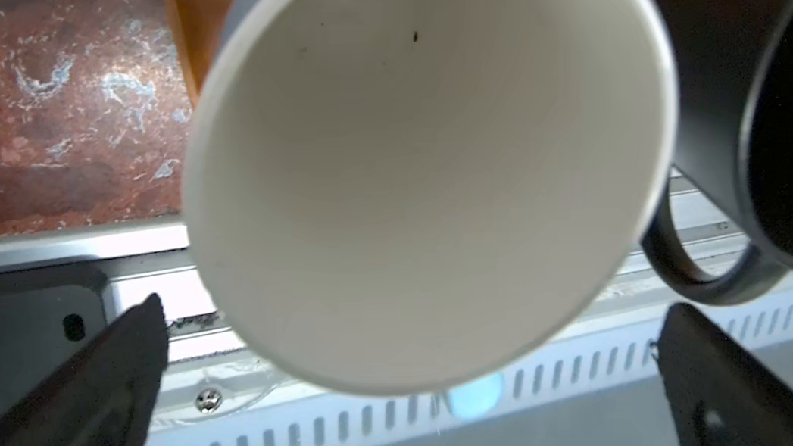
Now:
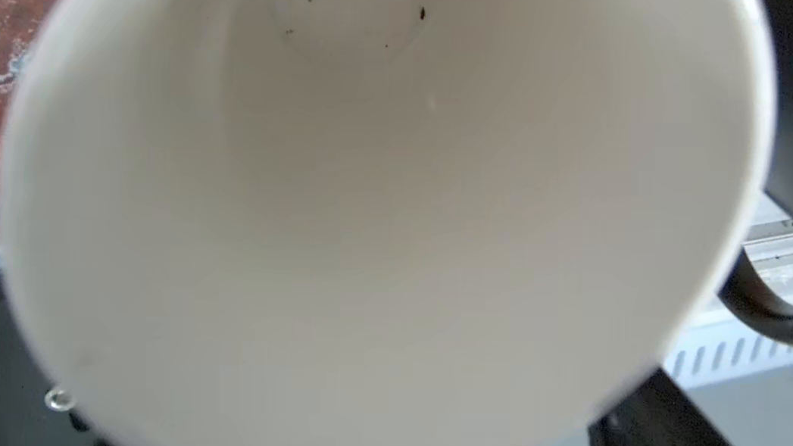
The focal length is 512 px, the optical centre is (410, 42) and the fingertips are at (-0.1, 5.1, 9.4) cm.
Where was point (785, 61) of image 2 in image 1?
[688, 73]
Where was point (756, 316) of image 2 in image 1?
[682, 283]
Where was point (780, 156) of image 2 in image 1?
[689, 143]
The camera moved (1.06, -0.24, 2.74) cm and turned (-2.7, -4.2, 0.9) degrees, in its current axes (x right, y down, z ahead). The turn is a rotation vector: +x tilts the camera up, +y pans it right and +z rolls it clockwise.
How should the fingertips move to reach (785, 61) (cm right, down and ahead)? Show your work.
Same point in image 1: (688, 73)
Lens distortion: small
Without the rotation = (688, 73) rotated by (2.7, 4.2, -0.9) degrees = (738, 45)
Parallax in x = 738 - 785 = -47 px
Pixels from centre = 738 - 410 = 328 px
Depth = (focal length × move right - pixels from centre × move ahead) / parallax = (512 × 1.06 - 328 × 2.74) / (-47) = (542.72 - 898.72) / (-47) = -356 / (-47) = 7.6 cm
Right of the camera = (x - centre x) × depth / focal length = (785 - 410) × 7.6 / 512 = 5.6 cm
Down from the camera = (y - centre y) × depth / focal length = (61 - 42) × 7.6 / 512 = 0.3 cm
Offset = (right, down, depth) - fingertips = (5.6, 0.3, 7.6) - (-0.1, 5.1, 9.4) = (5.7, -4.8, -1.8) cm
Between the fingers? no
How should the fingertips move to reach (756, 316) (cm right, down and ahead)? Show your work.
Same point in image 1: (682, 283)
Lens distortion: small
Without the rotation = (682, 283) rotated by (2.7, 4.2, -0.9) degrees = (729, 259)
Parallax in y = 259 - 316 = -57 px
Pixels from centre = 259 - 42 = 217 px
Depth = (focal length × move down - pixels from centre × move ahead) / parallax = (512 × (-0.24) - 217 × 2.74) / (-57) = (-122.88 - 594.58) / (-57) = -717.46 / (-57) = 12.6 cm
Right of the camera ≈ 8.5 cm
Down from the camera ≈ 6.3 cm
Offset = (right, down, depth) - fingertips = (8.5, 6.3, 12.6) - (-0.1, 5.1, 9.4) = (8.6, 1.2, 3.2) cm
Between the fingers? no
